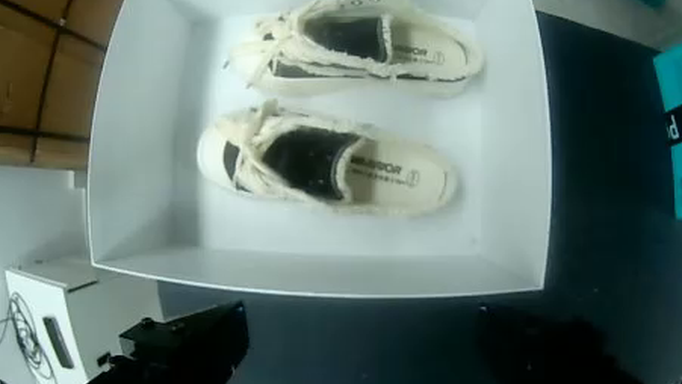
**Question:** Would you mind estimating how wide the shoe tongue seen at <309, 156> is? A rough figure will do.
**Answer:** around 6 cm

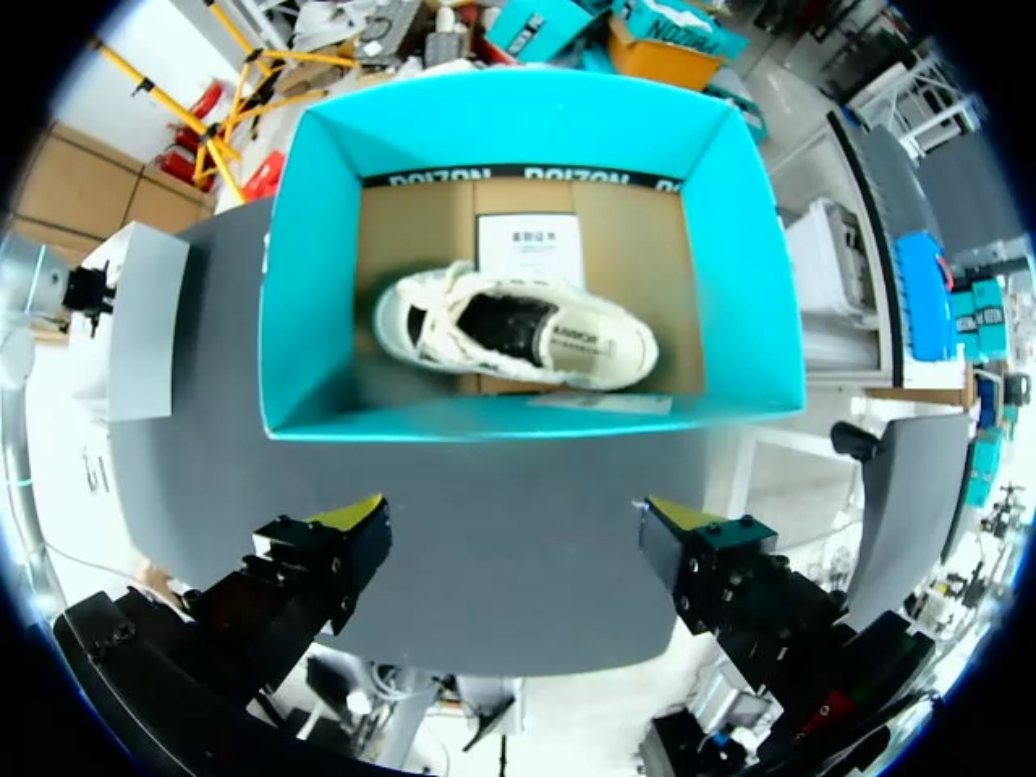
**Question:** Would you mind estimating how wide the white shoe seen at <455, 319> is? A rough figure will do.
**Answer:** around 8 cm

